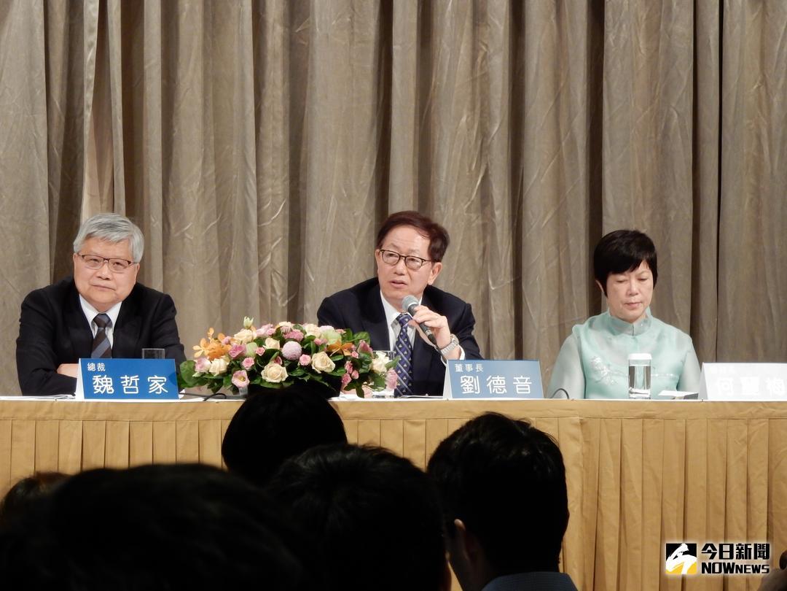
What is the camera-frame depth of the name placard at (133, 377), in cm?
975.0
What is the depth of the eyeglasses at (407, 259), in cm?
1018.6
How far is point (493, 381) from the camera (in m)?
9.810
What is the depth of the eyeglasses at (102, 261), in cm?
1009.0
